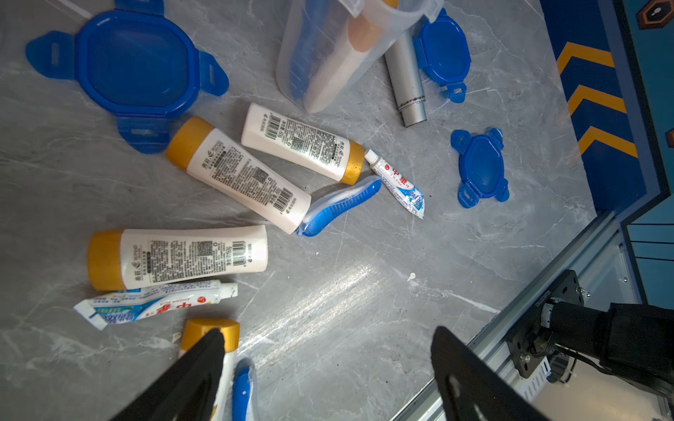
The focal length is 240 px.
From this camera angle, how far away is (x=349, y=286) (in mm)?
257

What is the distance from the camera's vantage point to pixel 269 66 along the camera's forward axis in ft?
0.77

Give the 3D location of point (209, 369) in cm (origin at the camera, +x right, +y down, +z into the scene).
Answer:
(-4.0, 5.1, 7.9)

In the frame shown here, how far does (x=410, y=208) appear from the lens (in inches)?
11.24

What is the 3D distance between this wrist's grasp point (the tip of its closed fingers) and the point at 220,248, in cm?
12.4

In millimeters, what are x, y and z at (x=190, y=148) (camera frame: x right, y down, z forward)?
(-108, -43, 184)

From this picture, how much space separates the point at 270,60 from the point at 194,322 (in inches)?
9.22

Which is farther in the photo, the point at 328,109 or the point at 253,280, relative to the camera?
the point at 328,109

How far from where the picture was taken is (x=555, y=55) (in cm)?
49.5

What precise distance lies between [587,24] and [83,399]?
2.798 ft

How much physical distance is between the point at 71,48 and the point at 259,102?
136 mm

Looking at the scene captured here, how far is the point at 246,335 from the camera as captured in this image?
215mm

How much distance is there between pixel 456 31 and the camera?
321 mm

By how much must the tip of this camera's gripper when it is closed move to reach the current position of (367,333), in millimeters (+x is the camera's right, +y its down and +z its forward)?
(42, 82, 167)

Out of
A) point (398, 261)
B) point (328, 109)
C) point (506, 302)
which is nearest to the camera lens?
point (328, 109)

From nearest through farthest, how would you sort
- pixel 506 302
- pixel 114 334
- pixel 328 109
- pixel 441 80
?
pixel 114 334 → pixel 328 109 → pixel 441 80 → pixel 506 302

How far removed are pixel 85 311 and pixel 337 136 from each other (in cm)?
23.3

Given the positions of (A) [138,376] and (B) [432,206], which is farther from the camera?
(B) [432,206]

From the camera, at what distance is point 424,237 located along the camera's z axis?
30.2cm

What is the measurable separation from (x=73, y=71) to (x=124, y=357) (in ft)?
0.67

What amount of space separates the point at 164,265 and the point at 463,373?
0.19 metres

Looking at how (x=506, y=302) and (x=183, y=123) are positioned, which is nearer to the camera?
(x=183, y=123)

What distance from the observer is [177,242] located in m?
0.17

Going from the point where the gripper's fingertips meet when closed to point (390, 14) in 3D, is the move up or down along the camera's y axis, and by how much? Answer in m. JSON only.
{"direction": "up", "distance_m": 0.149}

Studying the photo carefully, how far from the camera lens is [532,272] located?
386 millimetres

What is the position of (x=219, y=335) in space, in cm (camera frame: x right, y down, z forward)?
(-4.1, 4.5, 8.8)

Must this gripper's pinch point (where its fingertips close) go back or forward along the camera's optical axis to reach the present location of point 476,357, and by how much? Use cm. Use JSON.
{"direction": "back", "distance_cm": 1.7}
